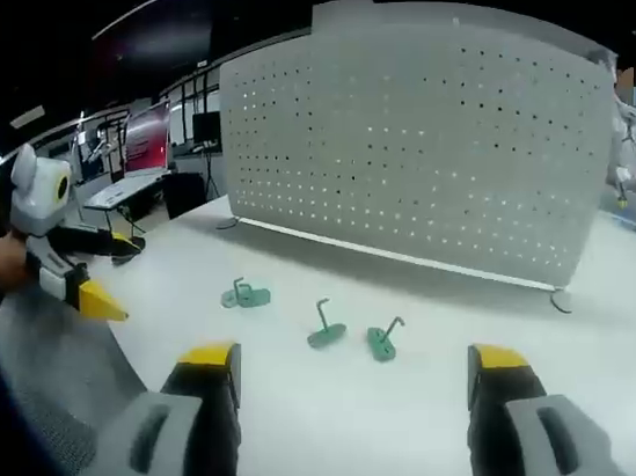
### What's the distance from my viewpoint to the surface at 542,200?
About 8.9 in.

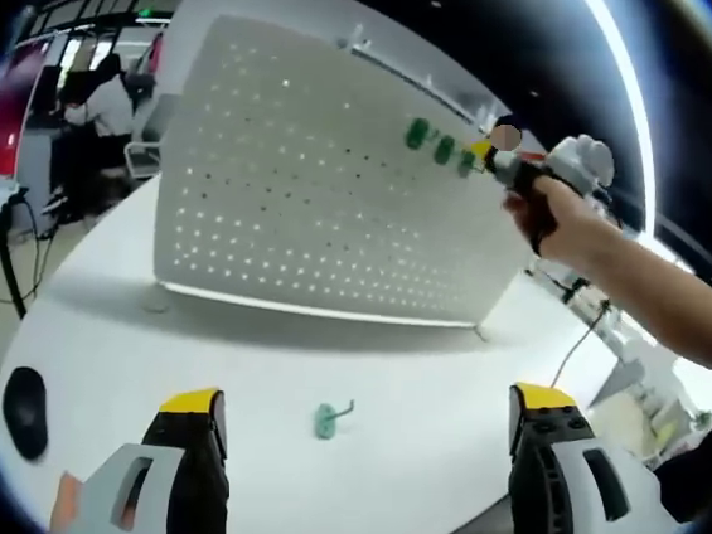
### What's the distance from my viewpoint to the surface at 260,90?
About 9.3 in.

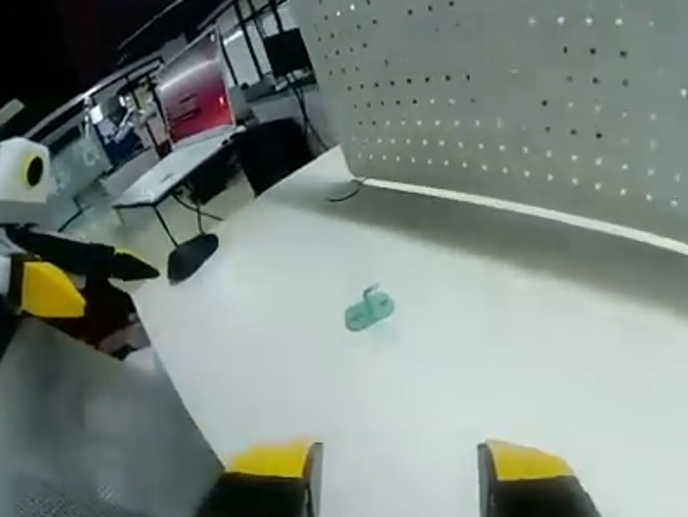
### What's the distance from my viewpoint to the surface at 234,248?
About 21.2 in.

